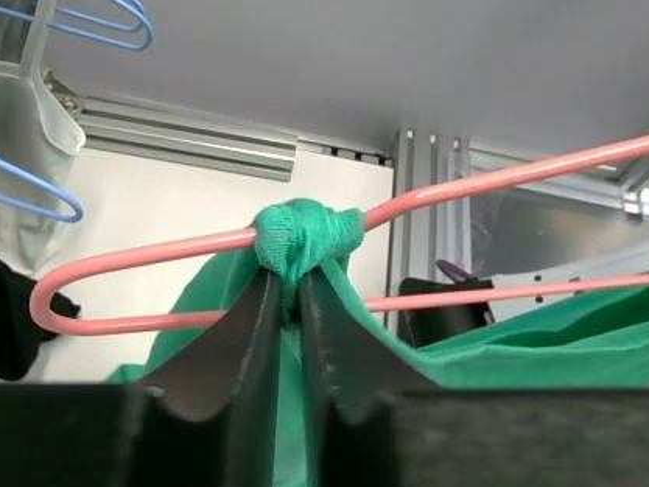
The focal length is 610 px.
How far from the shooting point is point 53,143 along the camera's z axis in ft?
1.513

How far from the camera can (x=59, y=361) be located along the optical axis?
1.814 feet

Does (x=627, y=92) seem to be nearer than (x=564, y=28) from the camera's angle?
No

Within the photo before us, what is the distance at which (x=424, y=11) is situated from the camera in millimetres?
598

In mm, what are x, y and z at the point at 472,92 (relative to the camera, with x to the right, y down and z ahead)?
(168, -172, 695)

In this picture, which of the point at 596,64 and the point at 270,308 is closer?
the point at 270,308

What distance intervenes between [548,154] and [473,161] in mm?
100

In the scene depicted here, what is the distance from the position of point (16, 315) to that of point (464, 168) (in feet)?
1.712

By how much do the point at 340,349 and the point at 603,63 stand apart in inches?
25.66

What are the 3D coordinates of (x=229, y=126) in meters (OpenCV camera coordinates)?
(-0.108, -0.133, 0.684)

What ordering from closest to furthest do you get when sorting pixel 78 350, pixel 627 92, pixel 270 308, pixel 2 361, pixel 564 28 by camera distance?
pixel 270 308 → pixel 2 361 → pixel 78 350 → pixel 564 28 → pixel 627 92

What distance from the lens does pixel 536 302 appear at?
461mm

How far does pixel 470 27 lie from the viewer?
24.10 inches

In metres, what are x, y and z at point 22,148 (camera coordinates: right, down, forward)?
(-0.246, -0.077, 0.481)

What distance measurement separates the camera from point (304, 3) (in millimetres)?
599

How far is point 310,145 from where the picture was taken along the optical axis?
73.9cm

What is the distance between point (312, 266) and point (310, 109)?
24.44 inches

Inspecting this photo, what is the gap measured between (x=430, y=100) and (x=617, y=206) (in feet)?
0.887

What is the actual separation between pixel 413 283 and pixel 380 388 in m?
0.565

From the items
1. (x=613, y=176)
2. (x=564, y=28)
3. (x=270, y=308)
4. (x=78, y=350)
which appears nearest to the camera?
(x=270, y=308)

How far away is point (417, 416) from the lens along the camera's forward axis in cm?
3.4

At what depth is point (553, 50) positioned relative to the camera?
24.87 inches
